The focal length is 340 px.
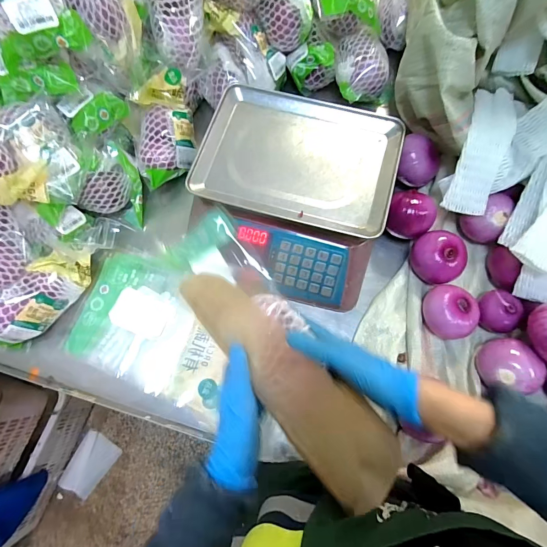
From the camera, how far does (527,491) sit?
0.311 m

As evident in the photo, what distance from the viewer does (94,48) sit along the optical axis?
0.567 meters

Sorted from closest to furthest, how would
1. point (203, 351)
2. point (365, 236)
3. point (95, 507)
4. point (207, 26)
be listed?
point (365, 236) → point (203, 351) → point (207, 26) → point (95, 507)

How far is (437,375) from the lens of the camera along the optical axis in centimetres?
55.3

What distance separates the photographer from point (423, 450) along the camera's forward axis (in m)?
0.517

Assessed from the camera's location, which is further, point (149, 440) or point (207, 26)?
point (149, 440)

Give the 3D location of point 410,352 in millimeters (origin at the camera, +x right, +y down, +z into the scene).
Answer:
(230, 133, 564)

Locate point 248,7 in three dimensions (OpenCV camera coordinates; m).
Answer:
(-0.049, -0.518, 0.655)

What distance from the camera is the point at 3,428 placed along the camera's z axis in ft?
3.153

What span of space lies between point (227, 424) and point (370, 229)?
0.352 m

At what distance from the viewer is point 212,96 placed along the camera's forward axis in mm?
717

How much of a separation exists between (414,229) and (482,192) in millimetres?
121

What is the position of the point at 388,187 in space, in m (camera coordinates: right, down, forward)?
(0.189, -0.141, 0.551)

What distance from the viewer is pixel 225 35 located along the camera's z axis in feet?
2.234

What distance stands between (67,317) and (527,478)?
2.273 feet

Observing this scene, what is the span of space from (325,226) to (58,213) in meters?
0.456

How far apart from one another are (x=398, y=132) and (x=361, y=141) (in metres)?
0.063

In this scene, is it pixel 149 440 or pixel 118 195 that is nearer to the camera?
pixel 118 195

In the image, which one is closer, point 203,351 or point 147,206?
point 203,351

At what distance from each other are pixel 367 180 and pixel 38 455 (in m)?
1.328

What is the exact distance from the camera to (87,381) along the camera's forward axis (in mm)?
583

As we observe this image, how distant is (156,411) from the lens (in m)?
0.553

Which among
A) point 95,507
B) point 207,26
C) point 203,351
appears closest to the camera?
point 203,351
